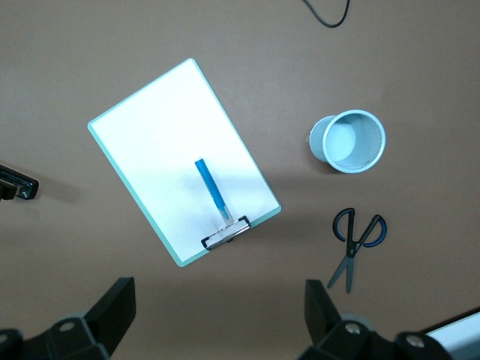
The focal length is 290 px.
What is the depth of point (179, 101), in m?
0.50
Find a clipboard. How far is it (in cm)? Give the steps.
Pixel: (174, 123)
Edge pixels: (139, 90), (223, 225)
Size in pixels = √((223 - 139)² + (225 - 90)²) = 159 px
True size ≈ 28.0 cm
Depth = focal length × true size / size in pixels = 290 × 28.0 / 159 = 51.1 cm
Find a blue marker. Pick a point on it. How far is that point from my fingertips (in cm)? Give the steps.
Where the fingertips would meet: pixel (222, 287), depth ≈ 16.4 cm
Blue marker: pixel (200, 164), depth ≈ 50.1 cm
Forward = object depth - fingertip depth = 50.1 - 16.4 = 33.7 cm
Right of the fingertips ≈ -6.0 cm
Down from the fingertips ≈ -8.9 cm
Distance = √(forward² + right² + down²) = √(33.7² + (-6.0)² + (-8.9)²) = 35.4 cm
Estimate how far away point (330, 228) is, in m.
0.53
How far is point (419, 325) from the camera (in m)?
0.55
